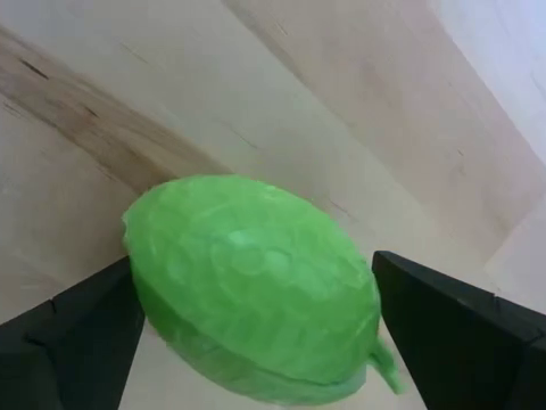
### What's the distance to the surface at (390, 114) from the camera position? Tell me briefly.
Relative to the camera, the surface at (390, 114) sits at a depth of 12.2 centimetres.

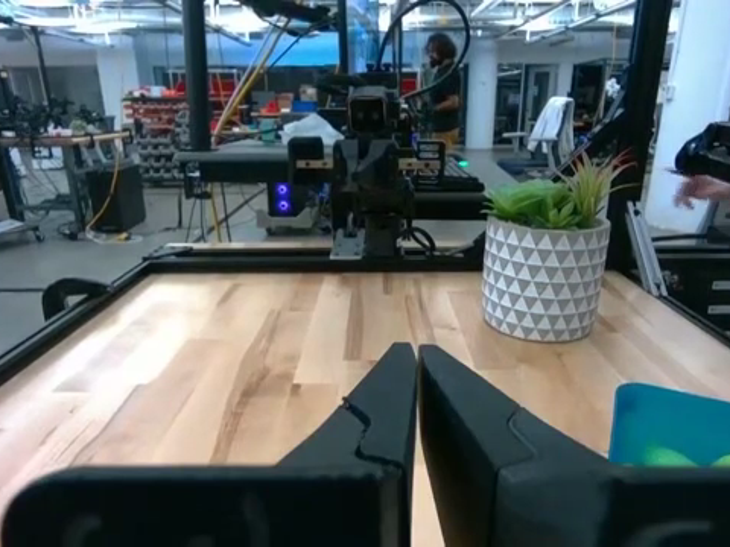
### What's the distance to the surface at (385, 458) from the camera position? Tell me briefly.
Relative to the camera, the surface at (385, 458) sits at a depth of 5.9 centimetres.

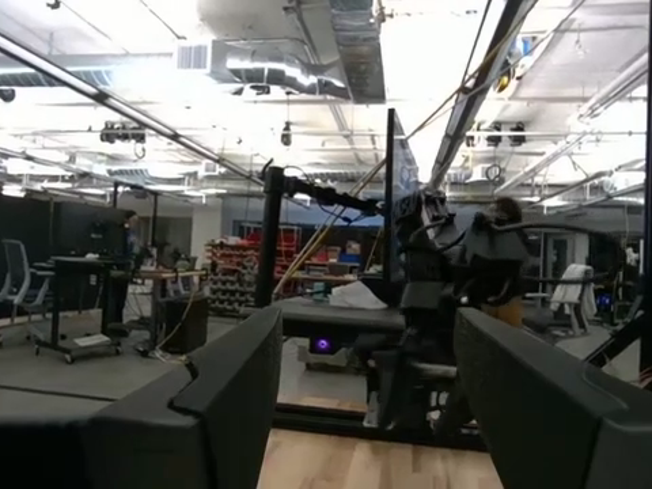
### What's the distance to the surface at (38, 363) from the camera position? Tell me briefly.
Relative to the camera, the surface at (38, 363) sits at a depth of 341.6 centimetres.

